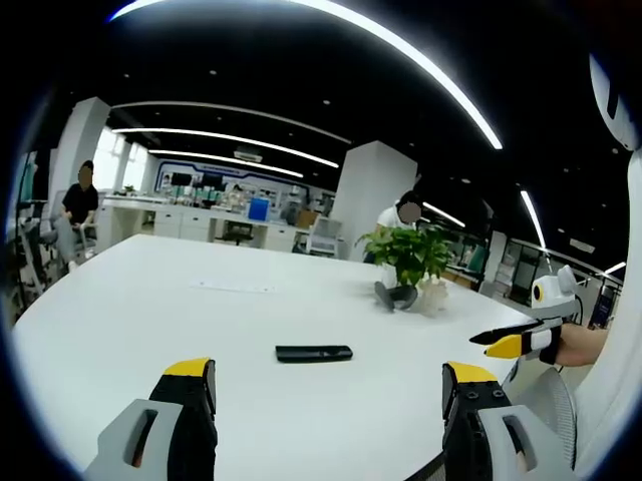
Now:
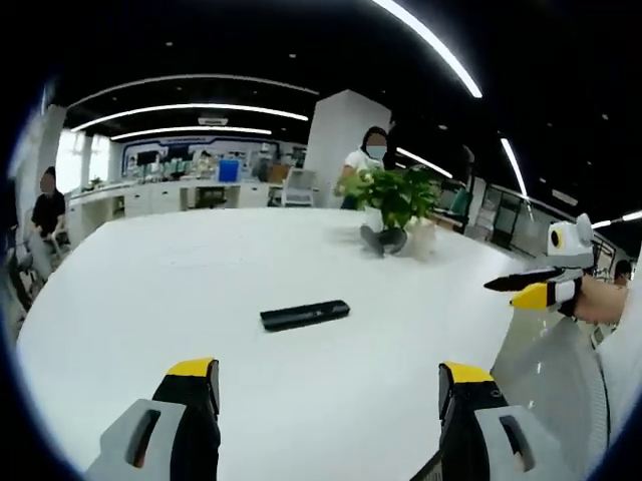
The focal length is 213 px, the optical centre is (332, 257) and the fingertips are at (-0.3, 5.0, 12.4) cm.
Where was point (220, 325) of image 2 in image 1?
[238, 350]
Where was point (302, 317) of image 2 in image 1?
[311, 355]
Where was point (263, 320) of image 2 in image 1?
[277, 352]
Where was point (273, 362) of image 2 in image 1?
[280, 387]
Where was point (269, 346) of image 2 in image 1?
[279, 375]
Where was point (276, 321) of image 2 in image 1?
[288, 355]
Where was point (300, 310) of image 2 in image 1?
[310, 349]
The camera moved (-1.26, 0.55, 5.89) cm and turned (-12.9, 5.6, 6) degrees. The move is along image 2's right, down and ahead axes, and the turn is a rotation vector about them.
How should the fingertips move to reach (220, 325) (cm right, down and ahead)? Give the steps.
In image 1: (238, 350)
Lens distortion: too large to triangulate
Depth ≈ 27.6 cm
Right of the camera ≈ -16.9 cm
Down from the camera ≈ 10.1 cm
Offset = (right, down, depth) - fingertips = (-16.9, 10.1, 27.6) - (-0.3, 5.0, 12.4) = (-16.6, 5.1, 15.2) cm
Is that point where the fingertips would close? no
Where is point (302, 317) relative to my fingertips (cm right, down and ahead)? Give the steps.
In image 1: (311, 355)
Lens distortion: too large to triangulate
Depth ≈ 31.5 cm
Right of the camera ≈ -4.6 cm
Down from the camera ≈ 9.2 cm
Offset = (right, down, depth) - fingertips = (-4.6, 9.2, 31.5) - (-0.3, 5.0, 12.4) = (-4.3, 4.2, 19.1) cm
Is that point where the fingertips would close? no
